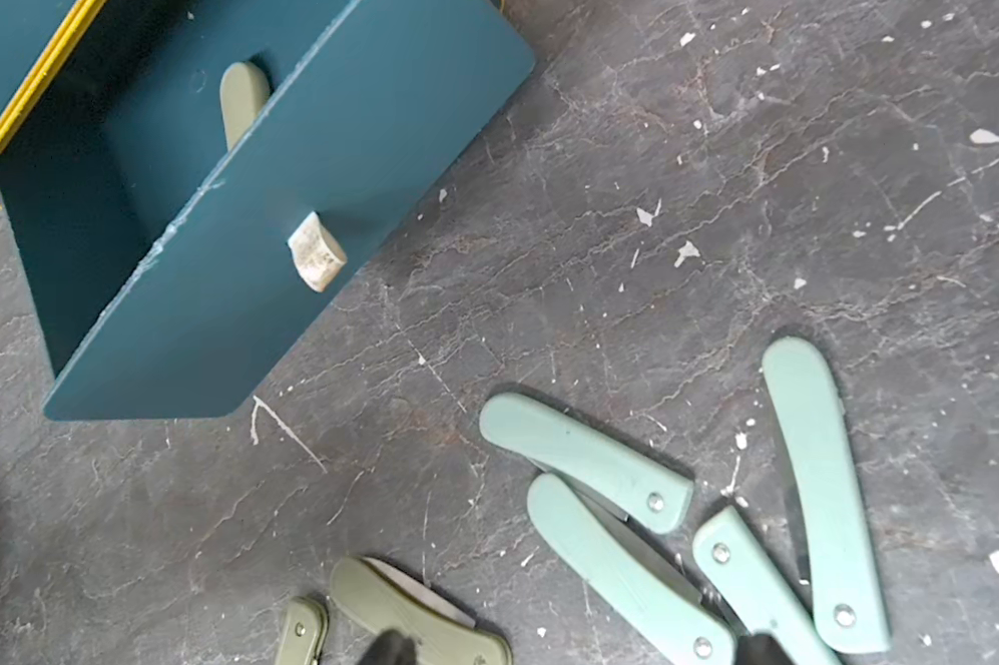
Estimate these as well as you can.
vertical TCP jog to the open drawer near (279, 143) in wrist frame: Up by 1.3 inches.
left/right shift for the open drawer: Left by 3.5 inches.
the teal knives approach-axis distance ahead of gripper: 4.6 inches.
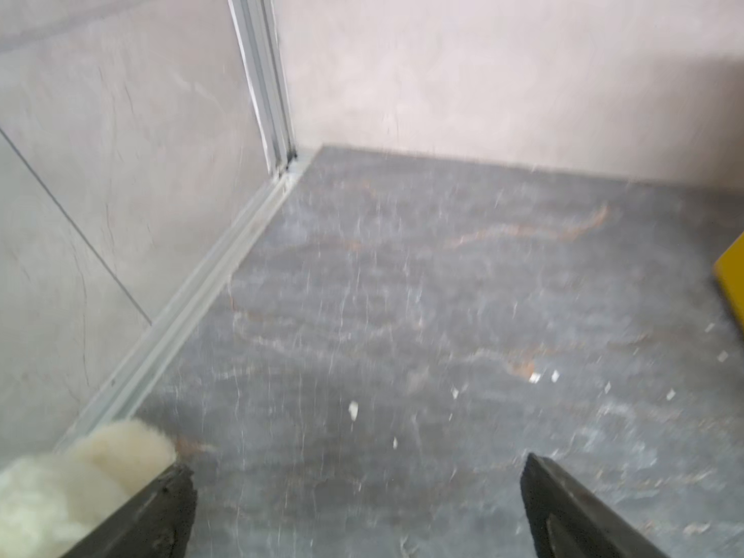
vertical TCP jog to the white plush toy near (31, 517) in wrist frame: Down by 1.3 inches.
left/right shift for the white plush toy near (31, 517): Left by 4.6 inches.
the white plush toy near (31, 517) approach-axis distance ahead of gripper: 0.5 inches.
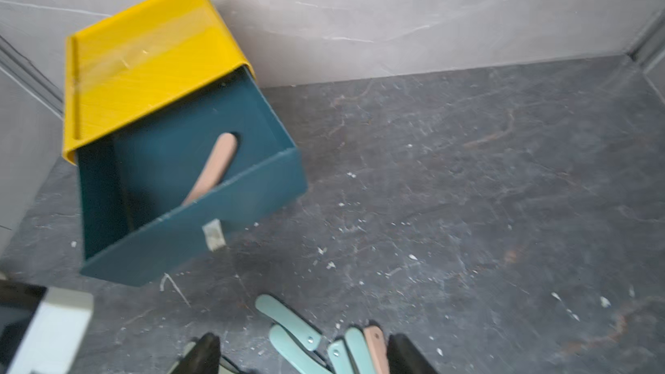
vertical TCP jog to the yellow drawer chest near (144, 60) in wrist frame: Up by 2.9 inches.
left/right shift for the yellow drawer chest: Left by 6.9 inches.
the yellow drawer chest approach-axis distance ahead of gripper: 10.0 inches.
